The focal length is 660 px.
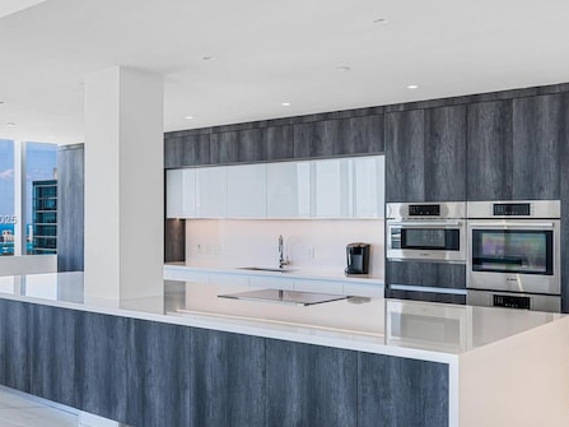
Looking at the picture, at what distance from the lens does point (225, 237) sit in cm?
761

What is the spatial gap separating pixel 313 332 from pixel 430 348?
0.56m

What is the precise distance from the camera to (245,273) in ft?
21.6

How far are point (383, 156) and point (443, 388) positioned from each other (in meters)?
3.44

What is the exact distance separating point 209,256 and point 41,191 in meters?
2.72

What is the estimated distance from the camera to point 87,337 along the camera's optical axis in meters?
3.94

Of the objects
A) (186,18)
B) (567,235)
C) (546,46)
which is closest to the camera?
(186,18)

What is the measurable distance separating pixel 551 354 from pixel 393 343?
936 millimetres

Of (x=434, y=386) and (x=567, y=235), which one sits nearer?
(x=434, y=386)

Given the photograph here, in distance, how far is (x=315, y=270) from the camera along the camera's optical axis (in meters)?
6.70

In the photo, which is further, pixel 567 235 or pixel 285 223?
pixel 285 223

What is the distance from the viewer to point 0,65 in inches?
160

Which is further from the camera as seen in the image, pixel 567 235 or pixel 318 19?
pixel 567 235

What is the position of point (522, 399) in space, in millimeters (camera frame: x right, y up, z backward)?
(1018, -796, -2874)

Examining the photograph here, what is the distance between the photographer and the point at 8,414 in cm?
449

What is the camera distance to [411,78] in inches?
178

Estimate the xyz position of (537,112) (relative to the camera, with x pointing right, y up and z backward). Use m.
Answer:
(1.81, 0.72, -4.84)

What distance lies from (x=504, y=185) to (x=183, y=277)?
12.1ft

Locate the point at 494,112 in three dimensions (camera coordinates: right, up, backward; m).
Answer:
(1.57, 0.75, -5.03)

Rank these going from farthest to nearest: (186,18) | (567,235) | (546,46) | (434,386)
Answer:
(567,235), (546,46), (186,18), (434,386)

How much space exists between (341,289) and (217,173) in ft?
6.57

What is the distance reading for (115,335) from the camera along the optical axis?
3.78m

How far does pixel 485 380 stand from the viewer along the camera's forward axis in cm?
260
